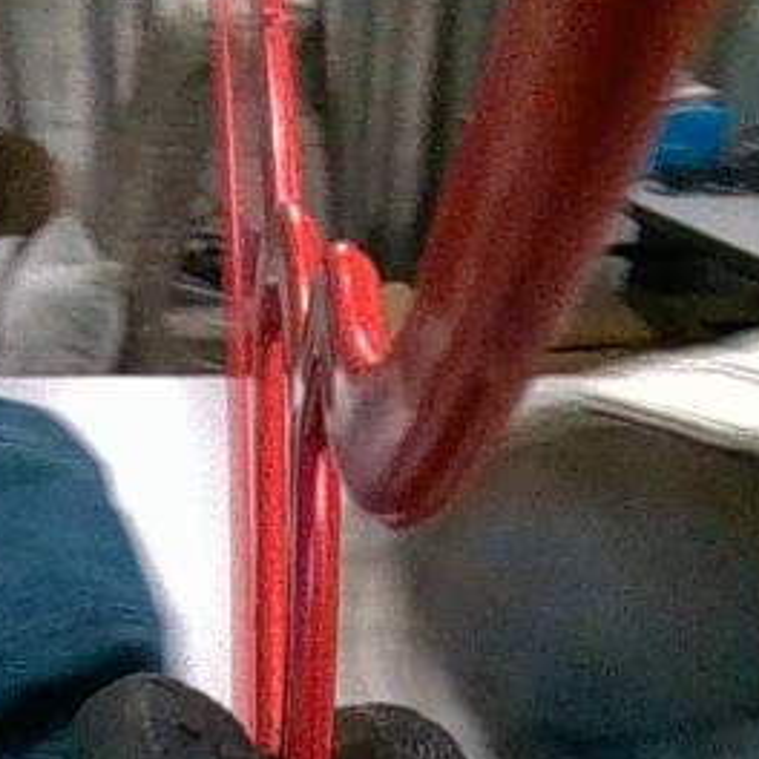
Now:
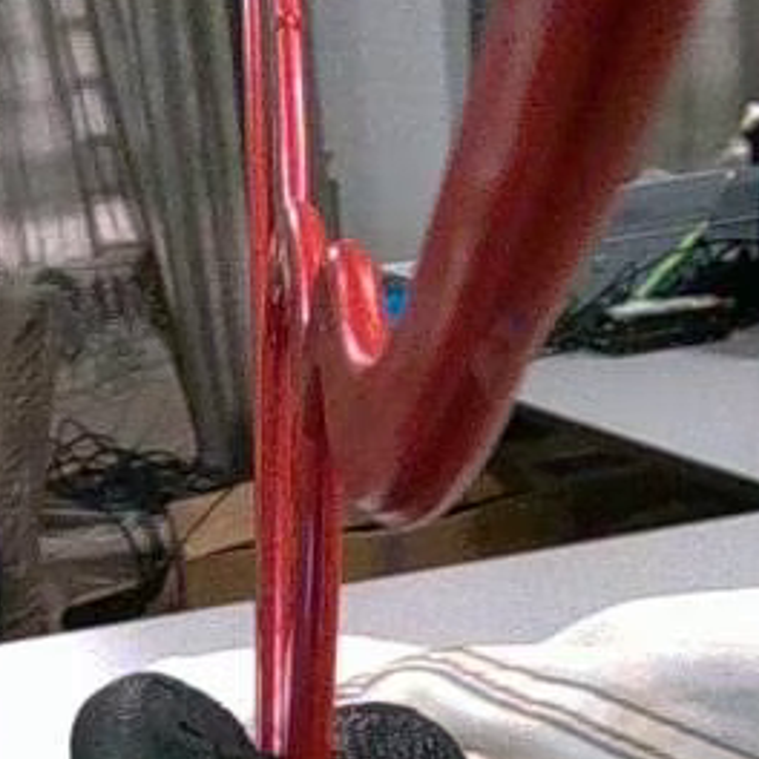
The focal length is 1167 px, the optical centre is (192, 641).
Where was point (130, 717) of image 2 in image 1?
on the gripper
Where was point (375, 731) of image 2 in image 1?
on the gripper
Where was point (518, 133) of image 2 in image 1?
on the gripper
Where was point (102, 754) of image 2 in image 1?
on the gripper
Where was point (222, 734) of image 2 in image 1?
on the gripper
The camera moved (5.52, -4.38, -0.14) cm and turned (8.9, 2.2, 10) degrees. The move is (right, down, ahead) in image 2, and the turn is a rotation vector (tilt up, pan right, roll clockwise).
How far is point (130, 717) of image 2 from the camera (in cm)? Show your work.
Same point in image 1: it moves with the camera, so can't triangulate
Depth by eye ~ 8.3 cm
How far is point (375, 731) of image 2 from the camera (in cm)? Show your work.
Same point in image 1: it moves with the camera, so can't triangulate
Depth by eye ~ 8.8 cm
